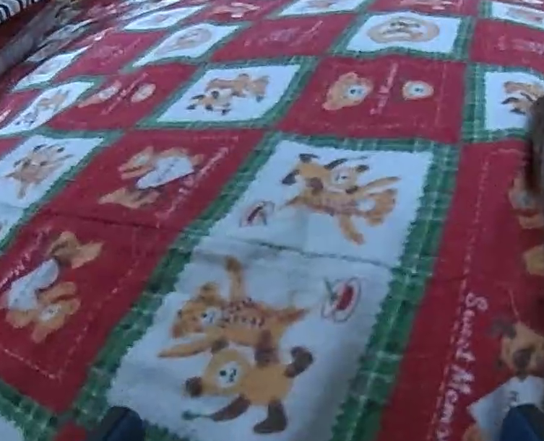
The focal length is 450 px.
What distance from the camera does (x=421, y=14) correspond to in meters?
0.328

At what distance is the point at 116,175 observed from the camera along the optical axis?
22.4cm

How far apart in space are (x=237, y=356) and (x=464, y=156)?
129mm

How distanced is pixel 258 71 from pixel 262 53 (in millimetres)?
34

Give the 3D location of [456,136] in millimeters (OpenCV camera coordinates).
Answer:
(85, -42, 192)

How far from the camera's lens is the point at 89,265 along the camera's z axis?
17.2cm

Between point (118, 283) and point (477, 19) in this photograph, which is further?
point (477, 19)

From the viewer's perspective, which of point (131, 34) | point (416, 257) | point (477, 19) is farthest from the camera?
point (131, 34)

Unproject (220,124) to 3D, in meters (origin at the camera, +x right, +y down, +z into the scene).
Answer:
(-0.029, -0.054, 0.244)

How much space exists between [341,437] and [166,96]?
0.257m

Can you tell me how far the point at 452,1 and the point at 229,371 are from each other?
39.7cm

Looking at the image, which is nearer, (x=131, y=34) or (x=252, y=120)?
(x=252, y=120)

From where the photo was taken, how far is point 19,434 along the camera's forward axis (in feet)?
0.383

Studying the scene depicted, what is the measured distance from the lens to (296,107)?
24.2 cm

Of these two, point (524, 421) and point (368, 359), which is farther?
point (368, 359)

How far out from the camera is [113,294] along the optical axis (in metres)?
0.157

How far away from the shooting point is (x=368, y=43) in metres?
0.293

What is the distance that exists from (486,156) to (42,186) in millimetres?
232

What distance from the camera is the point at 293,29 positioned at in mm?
345

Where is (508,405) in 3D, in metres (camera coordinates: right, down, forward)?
(0.062, 0.047, 0.095)

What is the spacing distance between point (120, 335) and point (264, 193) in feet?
0.271

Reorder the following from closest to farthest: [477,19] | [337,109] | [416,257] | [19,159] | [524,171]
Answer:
[416,257]
[524,171]
[337,109]
[19,159]
[477,19]

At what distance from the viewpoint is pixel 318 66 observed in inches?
11.03
